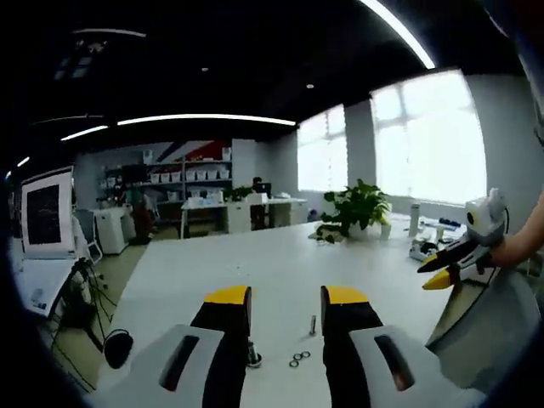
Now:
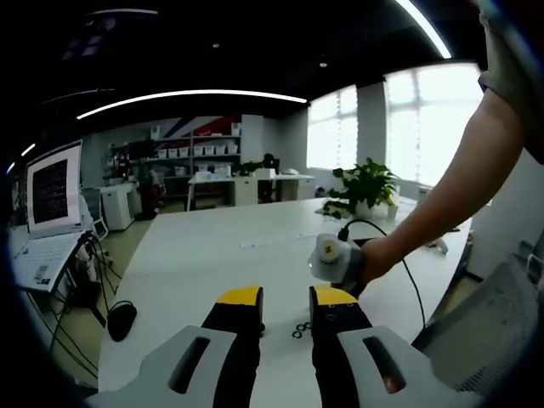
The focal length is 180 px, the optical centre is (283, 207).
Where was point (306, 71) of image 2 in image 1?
[293, 93]
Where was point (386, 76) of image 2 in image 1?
[372, 92]
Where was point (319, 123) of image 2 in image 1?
[308, 145]
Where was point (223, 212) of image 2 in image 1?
[216, 238]
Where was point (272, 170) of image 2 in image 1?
[264, 194]
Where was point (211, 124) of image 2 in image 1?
[202, 149]
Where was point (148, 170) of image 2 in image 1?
[141, 194]
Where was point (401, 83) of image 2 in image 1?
[387, 99]
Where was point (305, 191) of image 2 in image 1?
[298, 215]
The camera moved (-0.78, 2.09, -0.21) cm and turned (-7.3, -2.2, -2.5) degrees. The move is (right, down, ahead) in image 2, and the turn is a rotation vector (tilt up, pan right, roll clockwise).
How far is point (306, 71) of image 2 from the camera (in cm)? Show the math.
Same point in image 1: (293, 93)
Lens distortion: too large to triangulate
Estimated depth ≈ 275.9 cm
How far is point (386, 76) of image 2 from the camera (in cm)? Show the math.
Same point in image 1: (372, 92)
Lens distortion: too large to triangulate
Estimated depth ≈ 191.3 cm
